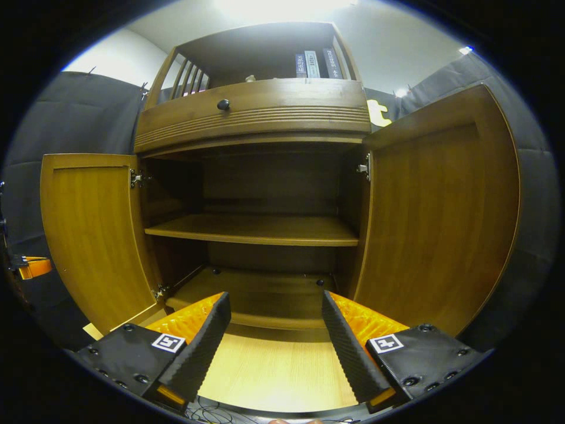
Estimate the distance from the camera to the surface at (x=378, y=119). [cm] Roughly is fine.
~87 centimetres
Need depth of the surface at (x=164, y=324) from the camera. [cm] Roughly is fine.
~8 centimetres
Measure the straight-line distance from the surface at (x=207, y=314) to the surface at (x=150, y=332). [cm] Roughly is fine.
~5 centimetres
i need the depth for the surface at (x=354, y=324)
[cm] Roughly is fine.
~9 centimetres
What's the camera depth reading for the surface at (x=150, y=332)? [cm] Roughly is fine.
~6 centimetres
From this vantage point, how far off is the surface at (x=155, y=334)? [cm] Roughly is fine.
~6 centimetres
